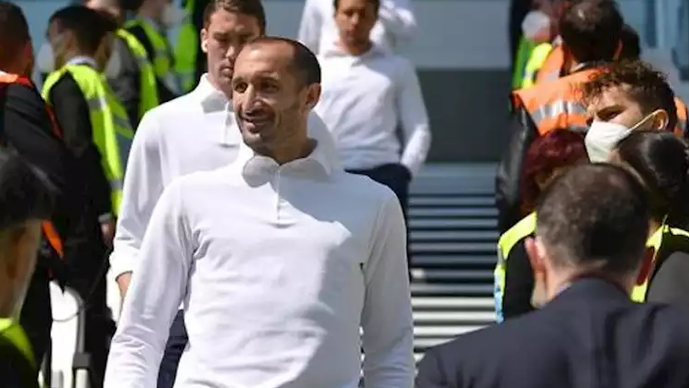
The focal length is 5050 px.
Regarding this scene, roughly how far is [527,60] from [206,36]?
446 inches

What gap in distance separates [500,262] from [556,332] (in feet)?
14.2

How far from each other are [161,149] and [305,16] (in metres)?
10.3

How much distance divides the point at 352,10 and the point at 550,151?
7444 millimetres

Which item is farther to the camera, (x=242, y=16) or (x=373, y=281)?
(x=242, y=16)

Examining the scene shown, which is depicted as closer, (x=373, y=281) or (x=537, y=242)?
(x=537, y=242)

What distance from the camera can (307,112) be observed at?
1084cm

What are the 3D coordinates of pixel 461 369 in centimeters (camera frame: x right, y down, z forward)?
(17, 26, 754)

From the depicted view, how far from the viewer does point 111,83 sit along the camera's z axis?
66.6 ft

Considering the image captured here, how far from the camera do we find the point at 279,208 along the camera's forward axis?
10484 millimetres

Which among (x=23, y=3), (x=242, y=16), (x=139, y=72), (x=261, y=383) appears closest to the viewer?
(x=261, y=383)

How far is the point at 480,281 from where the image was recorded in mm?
23476

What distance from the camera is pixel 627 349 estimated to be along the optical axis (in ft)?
24.4

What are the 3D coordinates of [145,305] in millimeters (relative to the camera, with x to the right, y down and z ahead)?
(-416, 234, 10548)

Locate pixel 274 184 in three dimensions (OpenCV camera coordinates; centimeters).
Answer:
(-15, -2, 1057)

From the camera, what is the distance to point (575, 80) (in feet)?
44.6

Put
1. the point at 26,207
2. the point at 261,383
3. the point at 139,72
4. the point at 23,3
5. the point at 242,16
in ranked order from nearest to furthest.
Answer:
the point at 26,207 < the point at 261,383 < the point at 242,16 < the point at 139,72 < the point at 23,3

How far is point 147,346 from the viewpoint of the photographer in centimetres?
1056

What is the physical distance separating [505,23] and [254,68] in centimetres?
2324

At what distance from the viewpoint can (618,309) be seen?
7.50 metres

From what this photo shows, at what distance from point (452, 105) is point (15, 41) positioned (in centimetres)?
1789

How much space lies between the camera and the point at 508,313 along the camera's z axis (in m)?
10.8

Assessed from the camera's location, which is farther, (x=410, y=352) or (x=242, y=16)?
(x=242, y=16)
